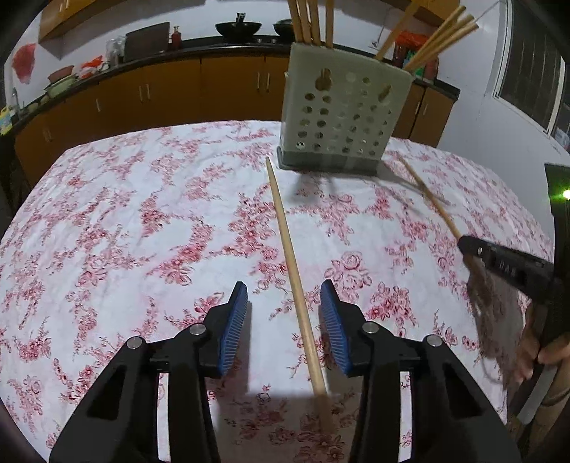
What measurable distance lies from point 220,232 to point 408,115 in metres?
1.77

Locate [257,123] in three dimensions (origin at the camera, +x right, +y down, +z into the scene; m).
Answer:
(-0.046, -0.186, 0.344)

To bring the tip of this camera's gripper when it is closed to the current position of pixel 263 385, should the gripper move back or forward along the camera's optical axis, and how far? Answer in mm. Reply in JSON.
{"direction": "back", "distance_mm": 27}

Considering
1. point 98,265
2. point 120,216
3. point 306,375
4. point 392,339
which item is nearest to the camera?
point 392,339

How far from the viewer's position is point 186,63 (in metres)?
0.92

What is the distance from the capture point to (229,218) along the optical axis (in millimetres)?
190

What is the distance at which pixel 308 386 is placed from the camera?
10.6 centimetres

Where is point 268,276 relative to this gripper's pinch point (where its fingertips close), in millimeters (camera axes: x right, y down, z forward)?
(-11, -3, 25)

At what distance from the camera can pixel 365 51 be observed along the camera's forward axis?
1.36 metres

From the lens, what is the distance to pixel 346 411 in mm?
95

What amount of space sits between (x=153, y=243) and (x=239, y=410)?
142mm

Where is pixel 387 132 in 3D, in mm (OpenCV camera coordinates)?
(123, -118, 223)

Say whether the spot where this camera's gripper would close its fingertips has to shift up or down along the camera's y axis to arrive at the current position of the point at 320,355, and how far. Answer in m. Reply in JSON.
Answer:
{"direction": "down", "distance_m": 0.042}

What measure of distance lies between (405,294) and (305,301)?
85 millimetres

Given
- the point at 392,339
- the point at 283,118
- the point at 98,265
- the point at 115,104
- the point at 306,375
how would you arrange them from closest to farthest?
the point at 392,339 < the point at 306,375 < the point at 98,265 < the point at 283,118 < the point at 115,104

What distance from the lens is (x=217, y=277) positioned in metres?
0.15

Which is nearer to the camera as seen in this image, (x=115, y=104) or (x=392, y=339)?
(x=392, y=339)

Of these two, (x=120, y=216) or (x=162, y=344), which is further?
(x=120, y=216)

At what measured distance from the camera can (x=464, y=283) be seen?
16.4cm

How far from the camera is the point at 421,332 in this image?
0.13 m

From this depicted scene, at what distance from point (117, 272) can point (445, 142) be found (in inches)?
85.93

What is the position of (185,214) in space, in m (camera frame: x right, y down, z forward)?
(-0.090, -0.015, 0.186)

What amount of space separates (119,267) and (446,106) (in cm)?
214.6

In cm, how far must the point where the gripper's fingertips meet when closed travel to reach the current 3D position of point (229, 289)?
4.1

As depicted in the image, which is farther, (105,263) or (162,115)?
(162,115)

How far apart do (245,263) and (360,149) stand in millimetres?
189

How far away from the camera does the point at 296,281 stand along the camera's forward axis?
0.15m
